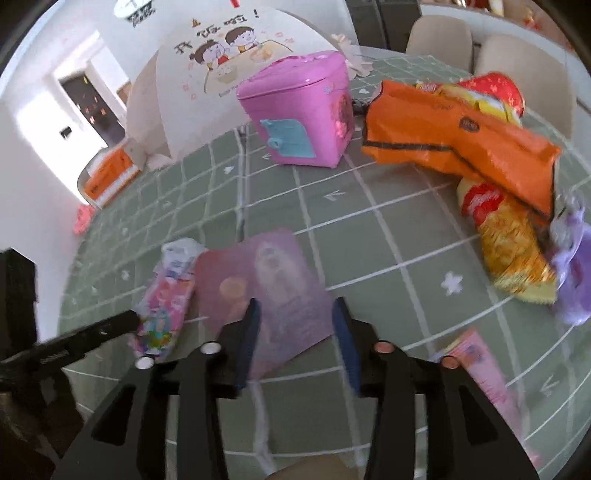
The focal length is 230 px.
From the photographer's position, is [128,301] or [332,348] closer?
[332,348]

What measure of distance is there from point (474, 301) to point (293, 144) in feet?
0.584

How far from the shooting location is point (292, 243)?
0.538 feet

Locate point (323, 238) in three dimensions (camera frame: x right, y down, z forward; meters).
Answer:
(0.019, -0.007, 0.158)

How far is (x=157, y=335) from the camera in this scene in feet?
0.500

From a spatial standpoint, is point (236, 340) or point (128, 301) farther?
point (128, 301)

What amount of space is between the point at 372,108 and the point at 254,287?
0.476ft

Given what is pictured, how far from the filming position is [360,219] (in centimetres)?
15.6

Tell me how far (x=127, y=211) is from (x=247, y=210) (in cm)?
26.9

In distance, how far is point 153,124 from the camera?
45.9cm

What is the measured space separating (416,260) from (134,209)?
383 mm

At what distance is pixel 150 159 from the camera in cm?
41.6

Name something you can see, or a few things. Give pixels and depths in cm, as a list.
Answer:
- blurred pink wrapper [265, 281]: 15.4 cm

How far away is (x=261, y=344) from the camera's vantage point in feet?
0.434

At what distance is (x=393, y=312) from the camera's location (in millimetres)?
117

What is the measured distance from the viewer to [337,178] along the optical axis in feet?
0.604

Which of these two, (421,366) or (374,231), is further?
(374,231)

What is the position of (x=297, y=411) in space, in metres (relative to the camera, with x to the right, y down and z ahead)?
(0.001, 0.091, 0.103)
